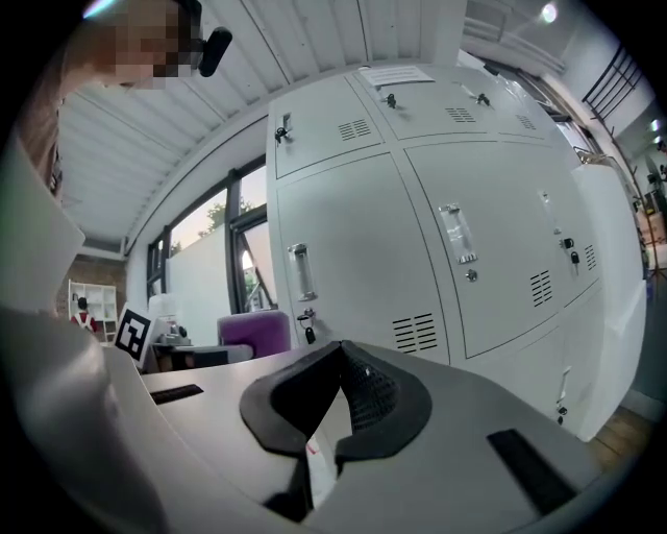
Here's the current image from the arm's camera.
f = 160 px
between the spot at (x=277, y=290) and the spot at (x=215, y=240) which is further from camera the spot at (x=215, y=240)
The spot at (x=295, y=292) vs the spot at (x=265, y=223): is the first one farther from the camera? no
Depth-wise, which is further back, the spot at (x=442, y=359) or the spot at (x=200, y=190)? the spot at (x=200, y=190)
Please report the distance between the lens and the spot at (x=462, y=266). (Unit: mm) approximately 223mm
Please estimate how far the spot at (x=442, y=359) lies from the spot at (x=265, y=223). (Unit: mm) approximately 1430mm
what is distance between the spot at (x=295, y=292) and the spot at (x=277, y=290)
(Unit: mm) approximately 40mm
